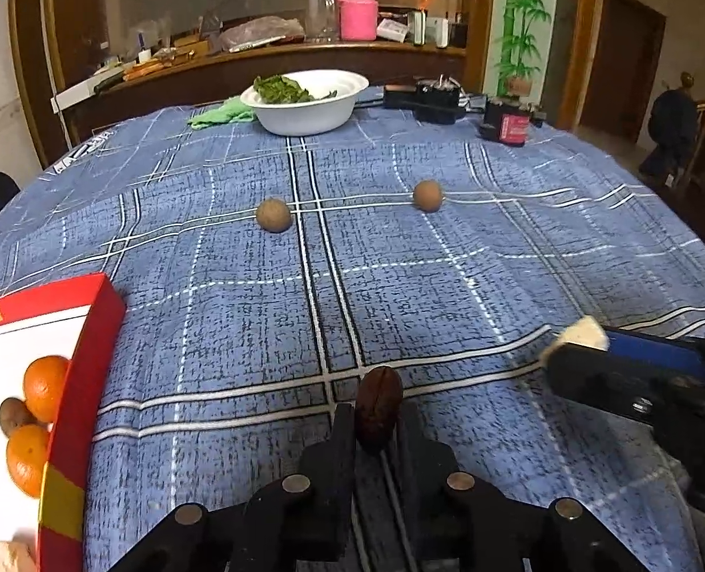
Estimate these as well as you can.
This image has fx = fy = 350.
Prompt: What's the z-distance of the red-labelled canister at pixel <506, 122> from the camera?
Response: Looks like 35.5 cm.

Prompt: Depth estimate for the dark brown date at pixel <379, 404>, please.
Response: About 11.3 cm from the camera.

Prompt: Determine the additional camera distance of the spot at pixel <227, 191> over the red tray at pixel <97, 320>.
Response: Around 12.9 cm deeper.

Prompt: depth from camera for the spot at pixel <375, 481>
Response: It's roughly 11.4 cm from the lens.

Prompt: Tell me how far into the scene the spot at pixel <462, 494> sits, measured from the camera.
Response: Estimated at 6.7 cm.

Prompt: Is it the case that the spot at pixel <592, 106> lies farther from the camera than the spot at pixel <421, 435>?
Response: Yes

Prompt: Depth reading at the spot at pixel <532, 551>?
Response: Looks like 5.4 cm.

